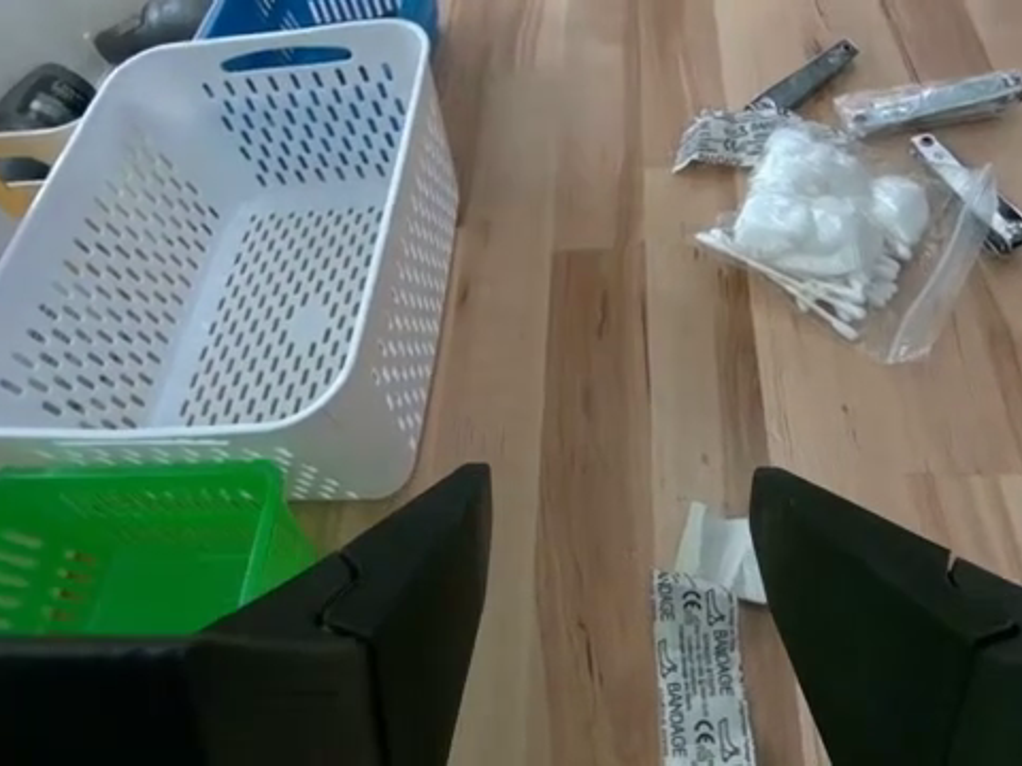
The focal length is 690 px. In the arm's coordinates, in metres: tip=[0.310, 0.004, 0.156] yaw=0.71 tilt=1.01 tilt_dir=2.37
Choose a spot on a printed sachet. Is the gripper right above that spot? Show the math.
Printed sachet: pixel (703, 671)
Spot straight below the gripper: (657, 716)
Offset right in the image ≈ 0.016 m
Offset up in the image ≈ 0.013 m
Image right, in the arm's axes = (cos(yaw), sin(yaw)) = (cos(0.71), sin(0.71)) = (0.758, 0.652)
Image up, in the arm's axes = (-sin(yaw), cos(yaw)) = (-0.652, 0.758)
Move = offset right × image right + offset up × image up = 0.016 × (0.758, 0.652) + 0.013 × (-0.652, 0.758) = (0.004, 0.020) m
Target = tip + move = (0.310, 0.004) + (0.004, 0.020) = (0.314, 0.024) m
Distance to move = √(0.004² + 0.020²) = 0.02040 m
Lined up (within 0.02 m)? 0.02040 ≥ 0.02, so no
